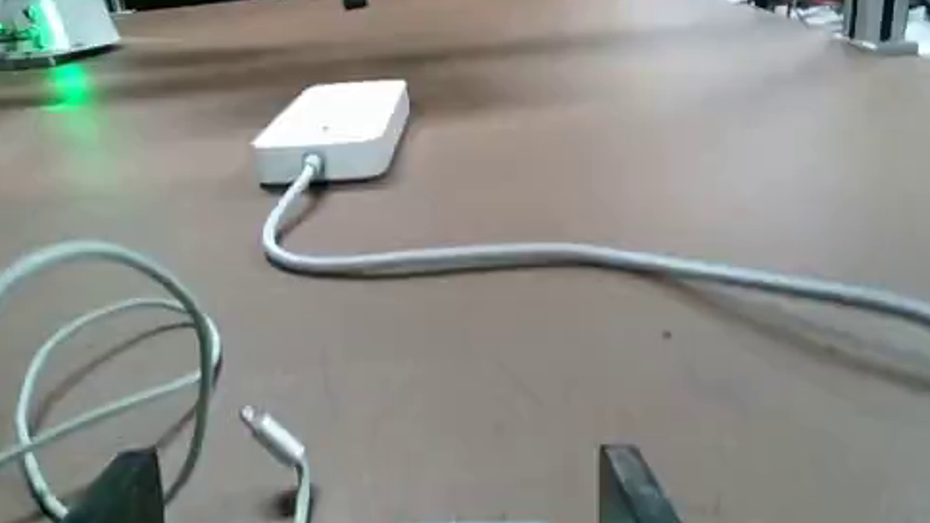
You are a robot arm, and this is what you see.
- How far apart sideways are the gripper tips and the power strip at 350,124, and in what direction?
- left: 45 millimetres
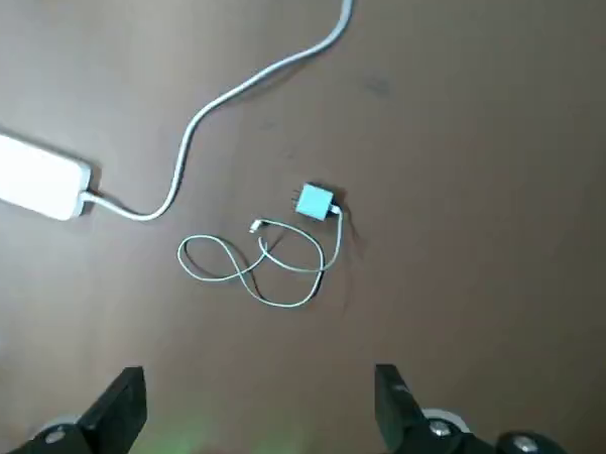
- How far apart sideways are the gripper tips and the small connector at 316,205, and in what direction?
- right: 52 millimetres
